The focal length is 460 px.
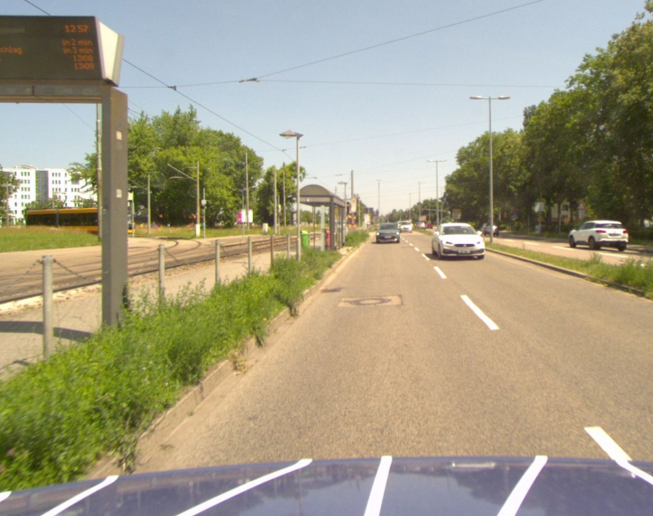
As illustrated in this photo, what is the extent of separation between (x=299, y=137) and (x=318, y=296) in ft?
16.8

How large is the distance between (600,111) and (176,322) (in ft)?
134

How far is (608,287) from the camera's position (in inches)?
366

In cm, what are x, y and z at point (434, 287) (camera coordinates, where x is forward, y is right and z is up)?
(1100, 274, -72)

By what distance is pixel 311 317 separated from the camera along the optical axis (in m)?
8.46

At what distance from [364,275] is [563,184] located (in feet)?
119

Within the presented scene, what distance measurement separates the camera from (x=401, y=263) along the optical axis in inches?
686

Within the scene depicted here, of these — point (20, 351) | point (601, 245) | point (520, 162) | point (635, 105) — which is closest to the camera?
point (20, 351)

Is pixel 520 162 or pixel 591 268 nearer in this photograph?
pixel 591 268

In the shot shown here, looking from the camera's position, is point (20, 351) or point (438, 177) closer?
point (20, 351)

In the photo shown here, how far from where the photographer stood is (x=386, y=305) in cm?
908

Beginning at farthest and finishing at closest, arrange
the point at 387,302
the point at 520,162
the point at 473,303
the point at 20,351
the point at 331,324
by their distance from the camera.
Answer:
the point at 520,162, the point at 387,302, the point at 473,303, the point at 331,324, the point at 20,351

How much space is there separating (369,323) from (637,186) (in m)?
38.5

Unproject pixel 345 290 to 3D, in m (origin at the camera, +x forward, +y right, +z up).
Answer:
(11.67, 0.62, -0.80)

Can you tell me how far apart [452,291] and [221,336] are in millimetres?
7002

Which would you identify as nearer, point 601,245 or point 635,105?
point 601,245

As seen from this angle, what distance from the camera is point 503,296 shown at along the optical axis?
9.38 m

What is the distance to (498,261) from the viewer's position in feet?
55.7

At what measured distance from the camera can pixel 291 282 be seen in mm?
8795

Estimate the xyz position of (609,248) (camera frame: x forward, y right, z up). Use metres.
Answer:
(21.74, 14.71, 0.46)

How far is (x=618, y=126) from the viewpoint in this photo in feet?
107

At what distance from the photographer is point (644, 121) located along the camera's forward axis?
29.9 metres

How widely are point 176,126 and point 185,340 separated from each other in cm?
7623
